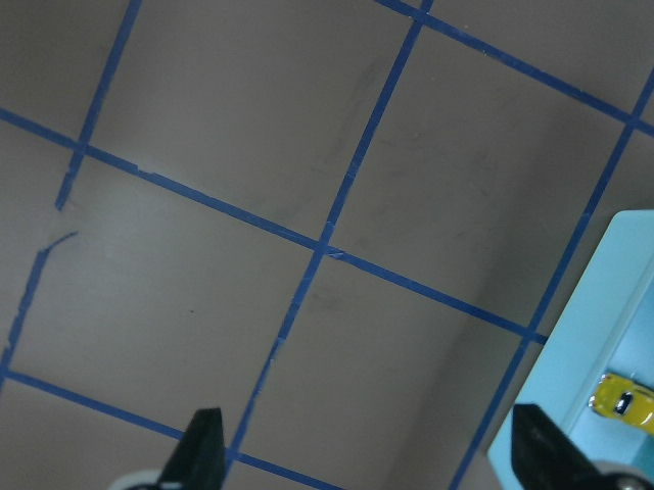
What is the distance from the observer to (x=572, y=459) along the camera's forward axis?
11.2 centimetres

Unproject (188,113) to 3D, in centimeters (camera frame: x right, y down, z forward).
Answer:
(-13.7, -12.1, 44.7)

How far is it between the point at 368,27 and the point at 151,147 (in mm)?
234

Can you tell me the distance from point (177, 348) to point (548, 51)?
1.540 ft

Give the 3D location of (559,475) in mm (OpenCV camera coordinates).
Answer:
(55, 57, 115)

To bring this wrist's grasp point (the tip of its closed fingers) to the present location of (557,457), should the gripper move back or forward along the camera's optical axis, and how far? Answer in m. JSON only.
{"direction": "back", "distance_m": 0.044}

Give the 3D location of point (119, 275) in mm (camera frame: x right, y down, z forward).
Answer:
(-212, 33, 467)

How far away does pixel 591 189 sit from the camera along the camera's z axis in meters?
0.477

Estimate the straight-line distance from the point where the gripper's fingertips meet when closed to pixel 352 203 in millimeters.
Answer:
323

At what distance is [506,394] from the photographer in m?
0.506

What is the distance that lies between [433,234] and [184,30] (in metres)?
0.307

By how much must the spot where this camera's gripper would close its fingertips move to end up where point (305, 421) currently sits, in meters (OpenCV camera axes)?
(-0.041, 0.130, 0.340)

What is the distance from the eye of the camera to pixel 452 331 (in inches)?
19.39

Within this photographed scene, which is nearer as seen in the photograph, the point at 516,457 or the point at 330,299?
the point at 516,457

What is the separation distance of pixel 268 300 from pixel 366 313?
101mm

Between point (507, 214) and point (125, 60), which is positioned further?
point (507, 214)

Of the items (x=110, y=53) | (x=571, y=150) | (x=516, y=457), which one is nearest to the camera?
(x=516, y=457)

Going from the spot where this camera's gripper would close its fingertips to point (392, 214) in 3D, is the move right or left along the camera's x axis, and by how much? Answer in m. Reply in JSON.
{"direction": "right", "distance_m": 0.049}

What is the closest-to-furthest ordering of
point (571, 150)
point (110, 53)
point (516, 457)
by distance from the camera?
1. point (516, 457)
2. point (110, 53)
3. point (571, 150)

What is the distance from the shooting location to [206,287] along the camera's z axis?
1.552ft

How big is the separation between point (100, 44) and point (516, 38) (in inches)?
15.36

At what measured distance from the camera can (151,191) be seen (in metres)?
0.456

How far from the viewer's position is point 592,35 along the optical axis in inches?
17.87

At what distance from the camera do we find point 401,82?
1.483ft

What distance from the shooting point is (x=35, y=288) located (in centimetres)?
46.5

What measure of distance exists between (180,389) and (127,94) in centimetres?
29.7

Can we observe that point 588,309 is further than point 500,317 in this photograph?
No
